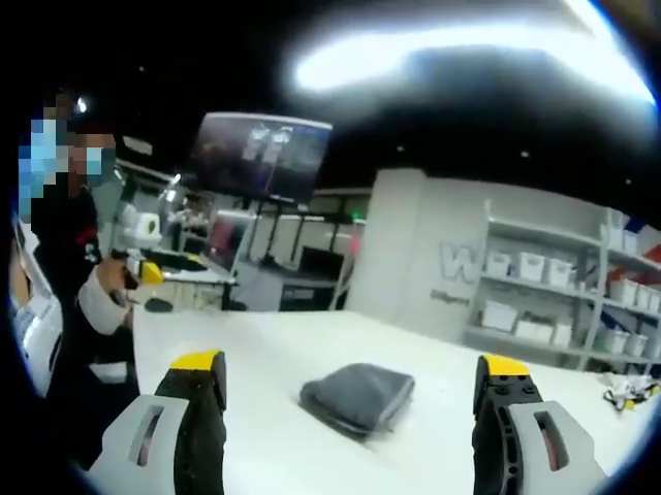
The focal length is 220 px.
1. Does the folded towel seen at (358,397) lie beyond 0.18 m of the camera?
Yes
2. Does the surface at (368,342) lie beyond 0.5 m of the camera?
Yes
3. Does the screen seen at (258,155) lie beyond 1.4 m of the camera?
No
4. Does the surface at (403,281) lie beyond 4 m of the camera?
No
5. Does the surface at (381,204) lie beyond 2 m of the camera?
Yes
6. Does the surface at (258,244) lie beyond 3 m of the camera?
Yes
